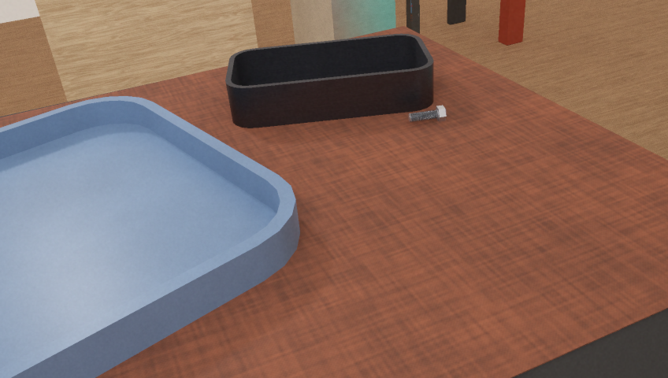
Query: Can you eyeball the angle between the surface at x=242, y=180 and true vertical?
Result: 0 degrees
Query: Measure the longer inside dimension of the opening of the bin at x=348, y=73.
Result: 13.9 cm
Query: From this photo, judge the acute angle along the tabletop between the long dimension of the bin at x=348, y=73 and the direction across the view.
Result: 4 degrees
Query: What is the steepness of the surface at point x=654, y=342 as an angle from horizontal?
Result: 0 degrees
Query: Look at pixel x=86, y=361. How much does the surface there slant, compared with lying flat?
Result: 90 degrees
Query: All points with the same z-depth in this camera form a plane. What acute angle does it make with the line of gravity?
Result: 32 degrees
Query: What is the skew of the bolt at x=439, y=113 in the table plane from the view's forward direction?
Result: 84 degrees
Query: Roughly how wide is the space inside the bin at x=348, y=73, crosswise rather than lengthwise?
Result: 7.2 cm
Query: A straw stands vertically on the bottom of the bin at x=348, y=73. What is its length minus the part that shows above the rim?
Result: 2.6 cm
